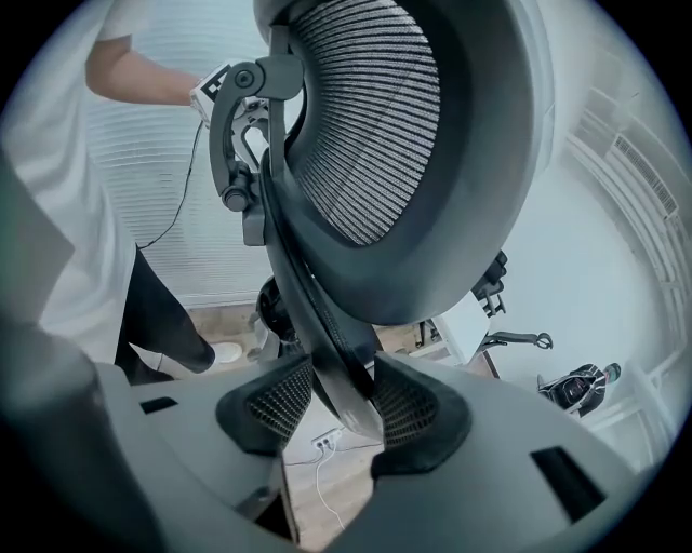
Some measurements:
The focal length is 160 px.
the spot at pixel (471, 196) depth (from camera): 2.7 inches
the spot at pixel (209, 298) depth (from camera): 34.1 inches
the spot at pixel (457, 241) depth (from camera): 3.3 inches
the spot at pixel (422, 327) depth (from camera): 61.1 inches
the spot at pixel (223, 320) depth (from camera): 34.4 inches
